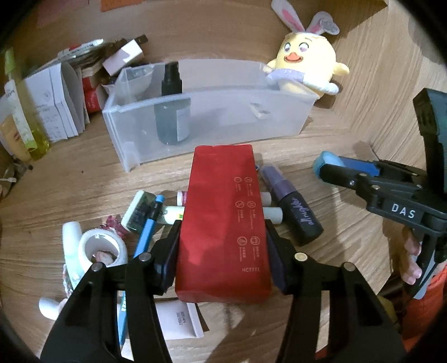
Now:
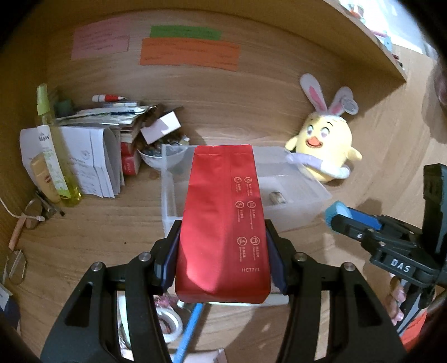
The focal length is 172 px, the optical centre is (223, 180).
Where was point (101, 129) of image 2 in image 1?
[59, 63]
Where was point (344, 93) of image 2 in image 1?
[322, 16]
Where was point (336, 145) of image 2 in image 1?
[318, 59]
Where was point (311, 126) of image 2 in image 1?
[288, 44]
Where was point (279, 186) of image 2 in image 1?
[258, 99]
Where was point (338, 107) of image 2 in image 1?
[317, 28]
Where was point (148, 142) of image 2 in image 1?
[111, 74]
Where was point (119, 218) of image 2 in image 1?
[80, 151]
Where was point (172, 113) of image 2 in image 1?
[134, 42]
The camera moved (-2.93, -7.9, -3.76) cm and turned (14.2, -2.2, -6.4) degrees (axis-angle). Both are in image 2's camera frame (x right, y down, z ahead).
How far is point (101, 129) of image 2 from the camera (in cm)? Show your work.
Same point in image 1: (59, 63)
Lens distortion: too large to triangulate
Depth ~ 18.6 cm
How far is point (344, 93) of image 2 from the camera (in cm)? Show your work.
Same point in image 1: (322, 16)
Lens distortion: too large to triangulate
Depth ~ 33.5 cm
